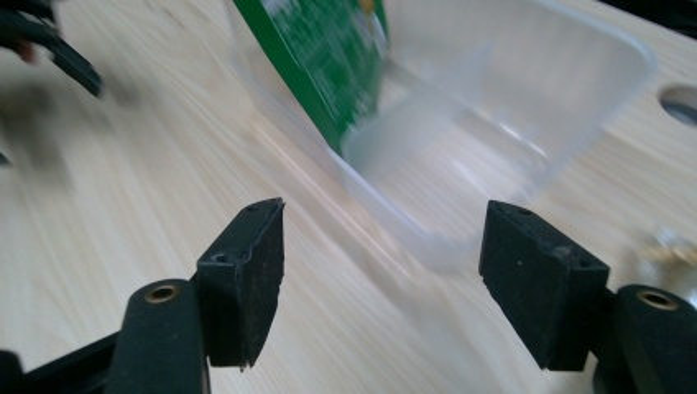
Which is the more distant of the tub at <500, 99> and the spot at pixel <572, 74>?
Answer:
The tub at <500, 99>.
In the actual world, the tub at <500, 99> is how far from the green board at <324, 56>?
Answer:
14.2 cm.
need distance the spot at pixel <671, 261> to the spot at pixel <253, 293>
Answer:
24.4 cm.
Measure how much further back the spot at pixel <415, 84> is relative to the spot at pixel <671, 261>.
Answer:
10.1 cm.
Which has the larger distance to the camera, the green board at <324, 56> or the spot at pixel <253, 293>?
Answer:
The green board at <324, 56>.
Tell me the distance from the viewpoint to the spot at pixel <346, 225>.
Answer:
23.6 cm.
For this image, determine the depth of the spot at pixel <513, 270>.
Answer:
8.4 cm.
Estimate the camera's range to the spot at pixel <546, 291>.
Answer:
7.3 cm.
